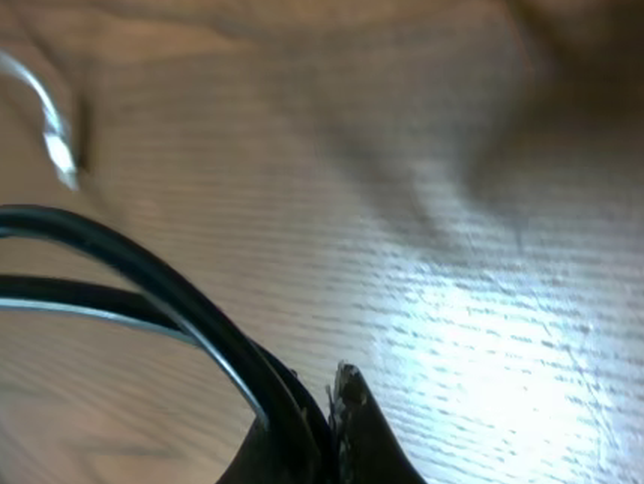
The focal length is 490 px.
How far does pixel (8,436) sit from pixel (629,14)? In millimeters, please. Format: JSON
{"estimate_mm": 417}
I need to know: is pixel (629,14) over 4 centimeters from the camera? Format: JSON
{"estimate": true}
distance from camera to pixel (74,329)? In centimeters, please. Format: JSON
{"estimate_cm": 24.9}
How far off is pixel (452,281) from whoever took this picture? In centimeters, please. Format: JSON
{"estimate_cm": 14.0}
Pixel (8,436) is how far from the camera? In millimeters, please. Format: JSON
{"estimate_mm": 339}
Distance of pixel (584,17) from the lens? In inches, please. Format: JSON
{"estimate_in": 4.2}
